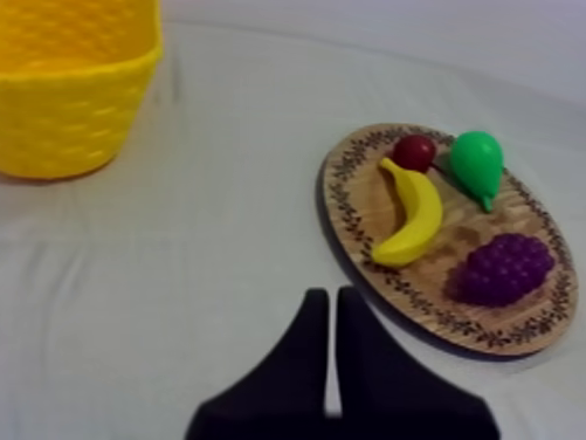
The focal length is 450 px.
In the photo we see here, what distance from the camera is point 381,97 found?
0.655 m

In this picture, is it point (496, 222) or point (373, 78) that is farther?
point (373, 78)

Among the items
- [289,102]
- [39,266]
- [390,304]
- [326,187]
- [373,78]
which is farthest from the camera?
[373,78]

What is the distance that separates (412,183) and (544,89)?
2.088 feet

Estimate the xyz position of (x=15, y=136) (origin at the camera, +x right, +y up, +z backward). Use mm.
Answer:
(-225, 67, -311)

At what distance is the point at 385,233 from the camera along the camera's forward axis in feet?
1.436

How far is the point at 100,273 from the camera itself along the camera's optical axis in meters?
0.337

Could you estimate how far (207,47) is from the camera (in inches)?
24.63

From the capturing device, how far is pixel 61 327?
0.967 feet

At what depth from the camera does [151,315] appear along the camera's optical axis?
323 mm

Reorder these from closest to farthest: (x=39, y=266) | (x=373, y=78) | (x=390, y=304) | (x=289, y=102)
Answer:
(x=39, y=266) < (x=390, y=304) < (x=289, y=102) < (x=373, y=78)

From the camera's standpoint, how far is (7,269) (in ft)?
1.021

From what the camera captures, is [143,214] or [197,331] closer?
[197,331]

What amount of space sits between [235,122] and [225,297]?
9.73 inches

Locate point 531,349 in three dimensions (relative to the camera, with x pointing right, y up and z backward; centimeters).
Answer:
(22.2, -12.2, -36.9)

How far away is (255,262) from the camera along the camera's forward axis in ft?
1.266

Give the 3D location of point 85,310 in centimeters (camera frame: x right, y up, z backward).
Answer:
(-15.6, -6.7, -31.0)

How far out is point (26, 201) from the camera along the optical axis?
0.363 metres

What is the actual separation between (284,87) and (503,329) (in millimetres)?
414

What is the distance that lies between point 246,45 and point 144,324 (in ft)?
1.592

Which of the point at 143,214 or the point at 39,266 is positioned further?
the point at 143,214

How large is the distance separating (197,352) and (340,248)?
6.78 inches

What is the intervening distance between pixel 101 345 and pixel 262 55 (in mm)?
488
